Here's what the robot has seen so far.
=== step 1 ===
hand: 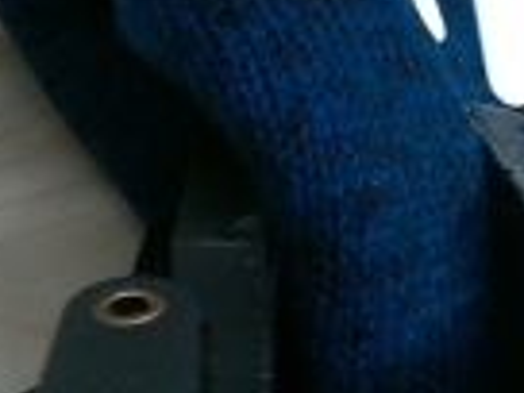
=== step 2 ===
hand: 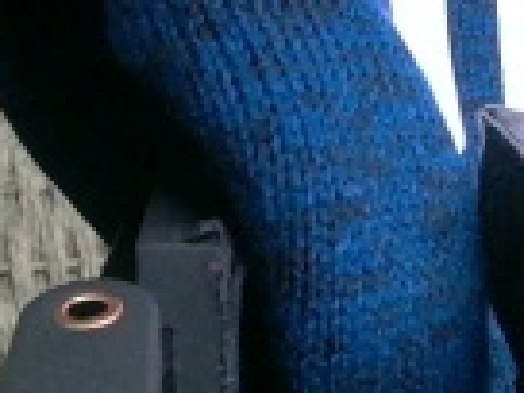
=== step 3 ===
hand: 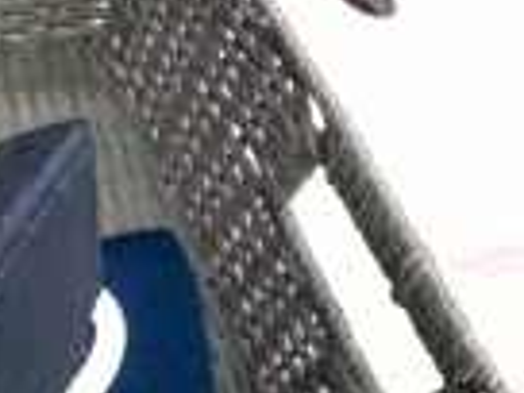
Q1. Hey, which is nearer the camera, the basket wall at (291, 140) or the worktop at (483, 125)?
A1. The nearer one is the basket wall.

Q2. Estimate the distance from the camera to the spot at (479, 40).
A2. 57.3 centimetres.

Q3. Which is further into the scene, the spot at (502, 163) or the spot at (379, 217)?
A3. The spot at (502, 163) is deeper.

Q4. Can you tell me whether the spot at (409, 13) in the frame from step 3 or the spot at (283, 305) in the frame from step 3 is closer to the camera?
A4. The closer one is the spot at (283, 305) in the frame from step 3.

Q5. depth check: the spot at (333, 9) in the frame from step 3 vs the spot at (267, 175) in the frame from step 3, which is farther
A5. I think the spot at (333, 9) in the frame from step 3.

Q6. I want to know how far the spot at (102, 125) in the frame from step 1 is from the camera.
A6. It's roughly 10.6 centimetres from the lens.

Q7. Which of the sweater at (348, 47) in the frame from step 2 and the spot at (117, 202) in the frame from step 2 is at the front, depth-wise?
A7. Closer: the sweater at (348, 47) in the frame from step 2

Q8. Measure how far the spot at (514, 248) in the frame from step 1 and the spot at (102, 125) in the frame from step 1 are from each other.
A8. Straight line: 5.3 centimetres.

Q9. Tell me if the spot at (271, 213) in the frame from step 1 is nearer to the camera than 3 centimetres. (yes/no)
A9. no

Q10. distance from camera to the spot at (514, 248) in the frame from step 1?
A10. It's roughly 7.8 centimetres from the lens.

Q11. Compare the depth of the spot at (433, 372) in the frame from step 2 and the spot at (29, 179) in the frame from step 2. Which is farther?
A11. The spot at (29, 179) in the frame from step 2 is more distant.

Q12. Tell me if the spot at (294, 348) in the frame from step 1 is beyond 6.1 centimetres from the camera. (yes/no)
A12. yes

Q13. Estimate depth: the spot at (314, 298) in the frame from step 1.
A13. Roughly 7.7 centimetres.

